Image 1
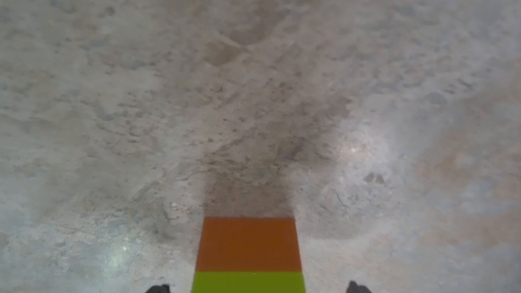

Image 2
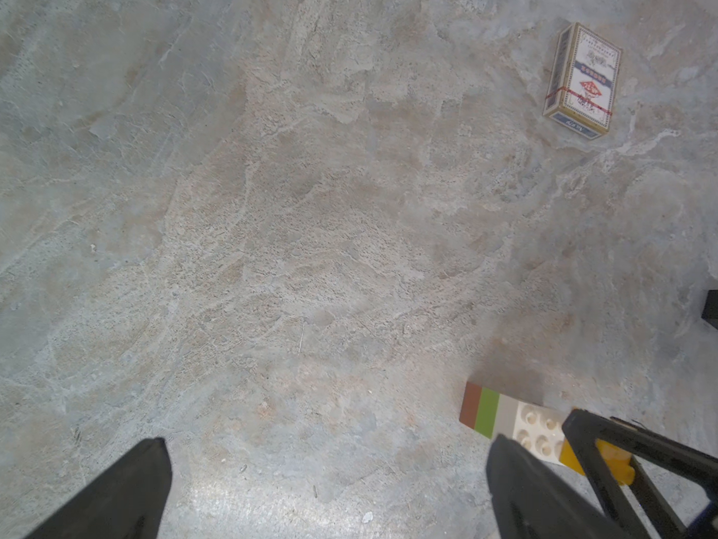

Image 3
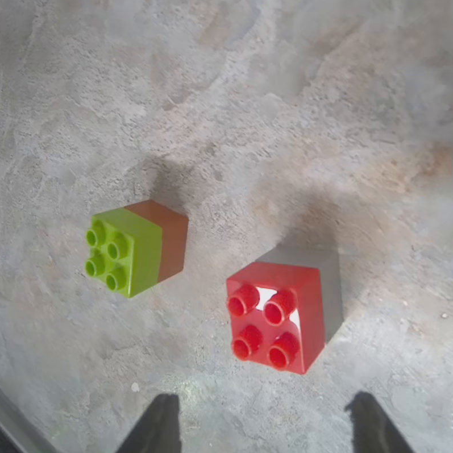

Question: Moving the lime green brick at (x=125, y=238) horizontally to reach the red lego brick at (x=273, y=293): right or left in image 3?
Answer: right

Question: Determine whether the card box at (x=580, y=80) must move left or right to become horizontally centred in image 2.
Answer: left

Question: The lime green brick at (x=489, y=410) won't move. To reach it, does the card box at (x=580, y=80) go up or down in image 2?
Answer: down

